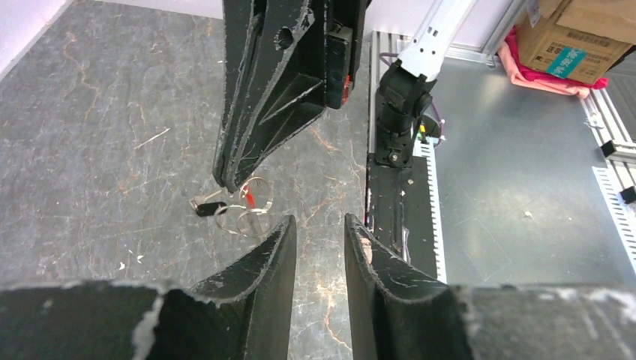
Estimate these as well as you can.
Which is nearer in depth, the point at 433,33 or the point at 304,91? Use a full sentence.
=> Between the point at 433,33 and the point at 304,91, the one that comes first in depth is the point at 304,91.
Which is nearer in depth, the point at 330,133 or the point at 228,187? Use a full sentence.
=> Between the point at 330,133 and the point at 228,187, the one that comes first in depth is the point at 228,187.
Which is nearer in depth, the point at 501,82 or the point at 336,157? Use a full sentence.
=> Between the point at 501,82 and the point at 336,157, the one that comes first in depth is the point at 336,157.
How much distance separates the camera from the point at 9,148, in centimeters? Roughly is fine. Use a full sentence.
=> The image puts the point at 9,148 at a depth of 53 cm.
